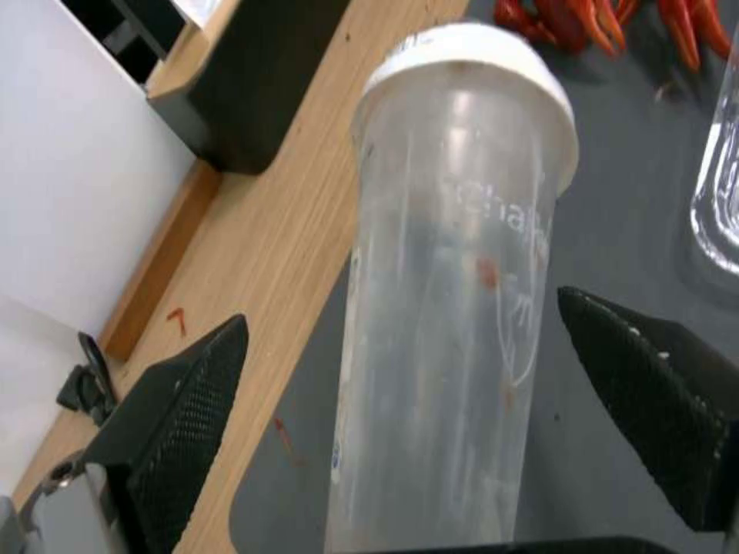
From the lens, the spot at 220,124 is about 0.365m away.
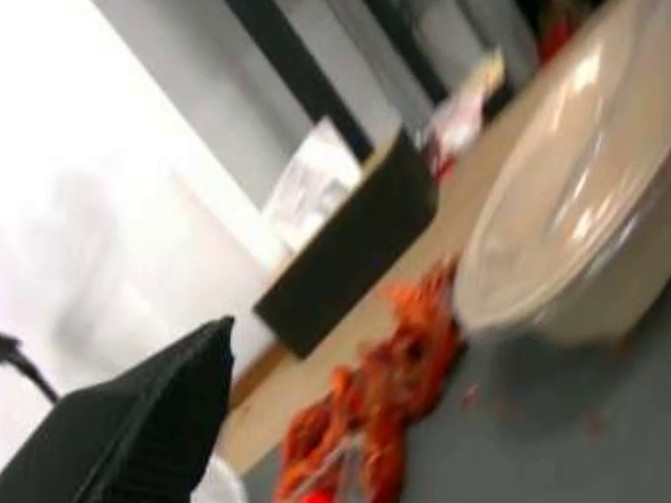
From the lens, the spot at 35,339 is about 1.019m away.
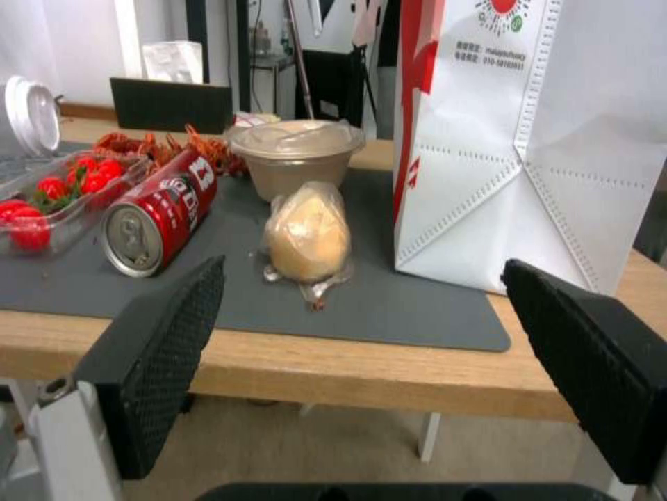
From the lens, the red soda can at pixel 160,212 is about 0.292m away.
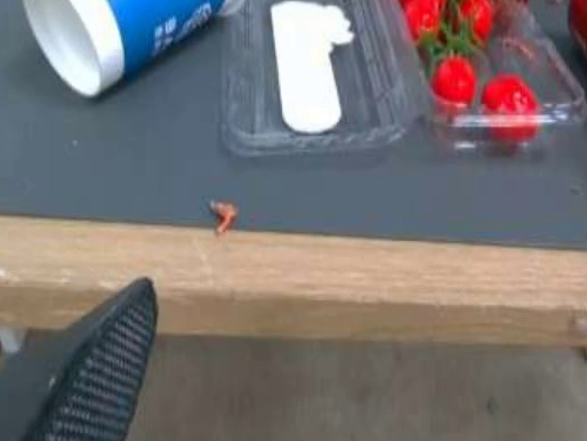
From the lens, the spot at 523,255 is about 0.270m away.
